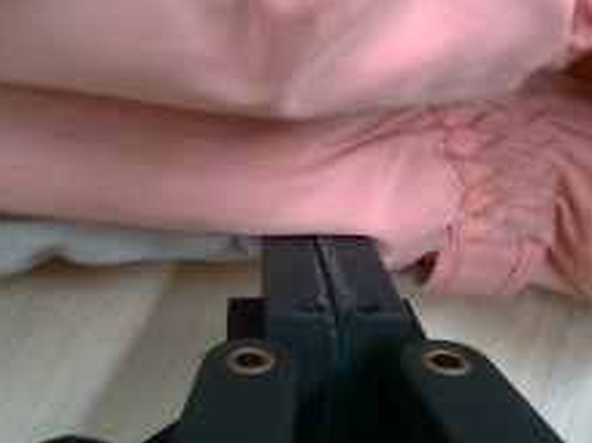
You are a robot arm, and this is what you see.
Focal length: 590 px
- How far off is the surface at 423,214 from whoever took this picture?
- 10.1 centimeters.
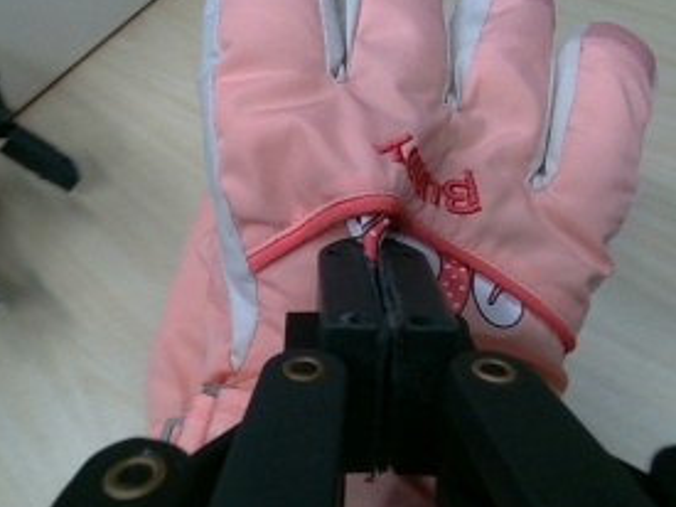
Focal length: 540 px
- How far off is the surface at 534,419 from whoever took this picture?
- 6.2 centimeters.
